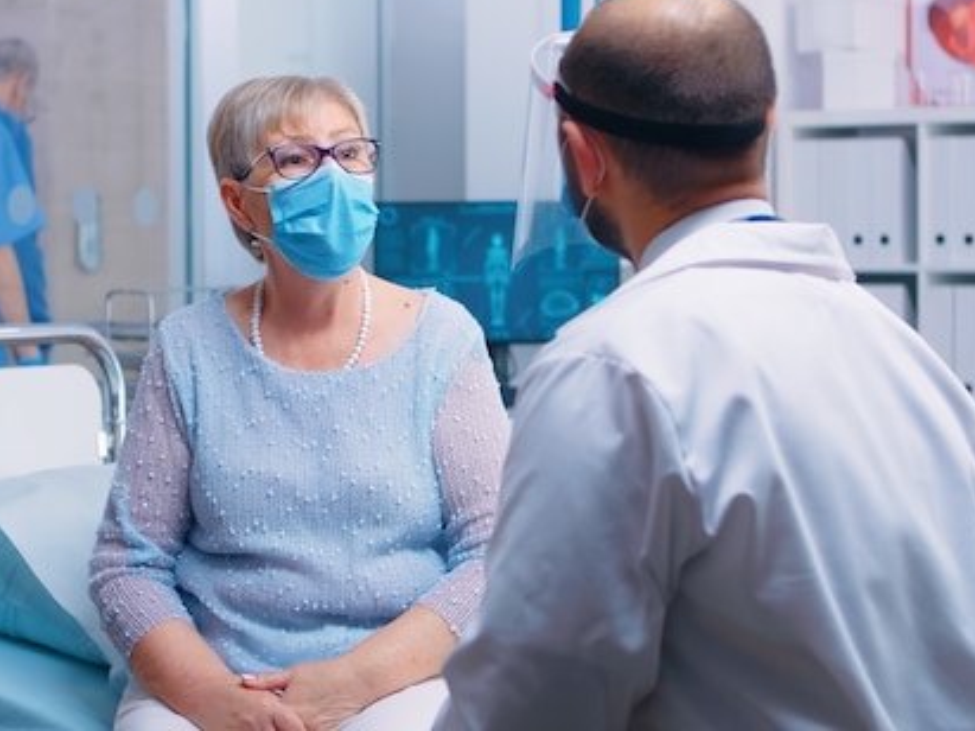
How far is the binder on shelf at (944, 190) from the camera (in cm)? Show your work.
Edges: (946, 133), (951, 264)
Physical size: about 35.2 cm
Size in the image = sqrt((951 - 946)^2 + (264 - 133)^2) = 131 px
Focal length: about 2090 px
Depth = focal length * physical size / size in the image = 2090 * 35.2 / 131 = 561.6 cm
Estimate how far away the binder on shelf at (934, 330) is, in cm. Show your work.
Edges: (946, 286), (947, 363)
Physical size: about 20.8 cm
Size in the image = sqrt((947 - 946)^2 + (363 - 286)^2) = 77 px
Depth = focal length * physical size / size in the image = 2090 * 20.8 / 77 = 564.6 cm
